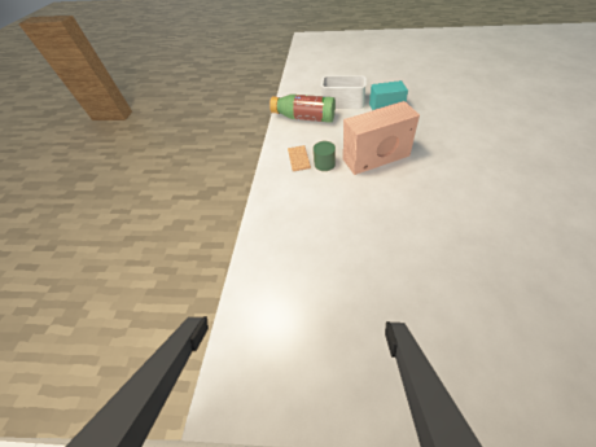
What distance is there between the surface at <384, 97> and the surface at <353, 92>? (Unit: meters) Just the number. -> 0.059
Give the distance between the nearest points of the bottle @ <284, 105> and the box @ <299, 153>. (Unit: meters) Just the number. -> 0.065
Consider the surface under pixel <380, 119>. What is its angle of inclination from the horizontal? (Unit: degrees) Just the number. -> 2
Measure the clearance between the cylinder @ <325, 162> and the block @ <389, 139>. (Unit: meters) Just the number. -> 0.013
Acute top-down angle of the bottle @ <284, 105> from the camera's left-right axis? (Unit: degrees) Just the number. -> 16
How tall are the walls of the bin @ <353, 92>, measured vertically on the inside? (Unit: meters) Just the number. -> 0.040
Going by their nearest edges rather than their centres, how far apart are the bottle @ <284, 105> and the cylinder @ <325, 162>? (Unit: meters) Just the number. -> 0.081
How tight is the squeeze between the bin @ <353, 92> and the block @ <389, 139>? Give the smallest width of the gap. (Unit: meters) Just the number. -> 0.118
